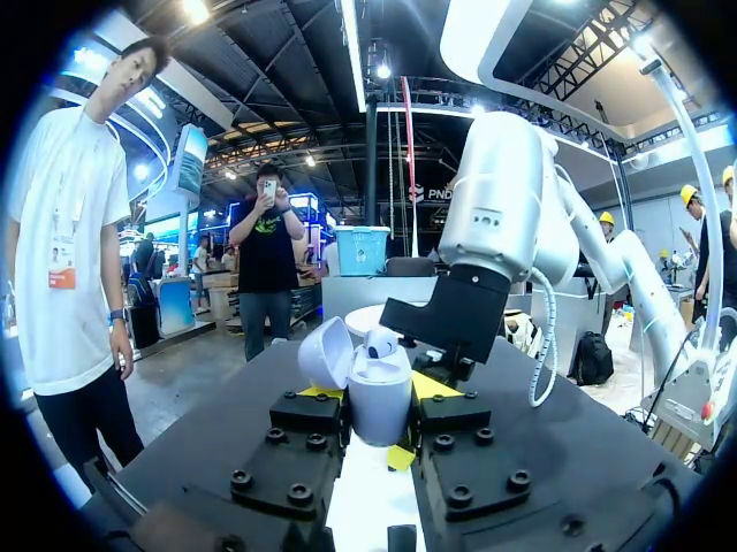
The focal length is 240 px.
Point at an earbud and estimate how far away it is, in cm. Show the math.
Pixel: (380, 339)
Opposite edges: (365, 347), (396, 337)
Size in the image = √((396 − 365)² + (347 − 337)²) = 33 px
True size ≈ 1.4 cm
Distance from the camera = focal length × true size ÷ size in the image = 240 × 1.4 ÷ 33 = 10.2 cm
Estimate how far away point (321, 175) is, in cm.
593.6
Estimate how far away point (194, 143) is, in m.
2.181
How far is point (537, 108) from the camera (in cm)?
250.7
